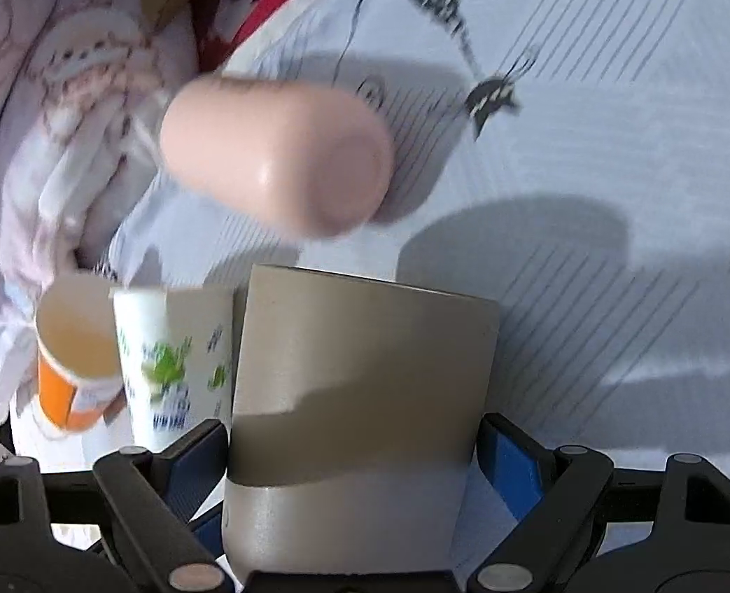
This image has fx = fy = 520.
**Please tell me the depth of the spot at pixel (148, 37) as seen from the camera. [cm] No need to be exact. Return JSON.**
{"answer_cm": 31}

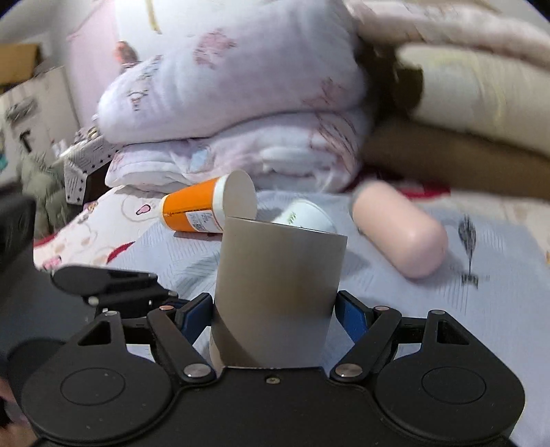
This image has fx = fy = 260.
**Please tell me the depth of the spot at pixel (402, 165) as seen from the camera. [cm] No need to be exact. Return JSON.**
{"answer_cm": 39}

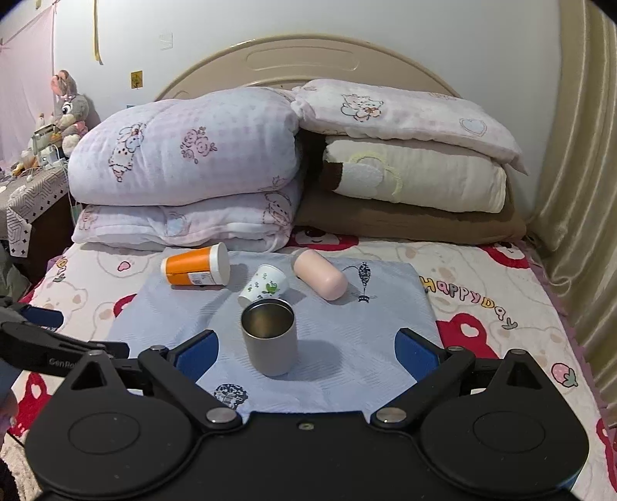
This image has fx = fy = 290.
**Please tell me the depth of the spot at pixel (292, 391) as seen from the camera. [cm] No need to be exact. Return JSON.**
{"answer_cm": 39}

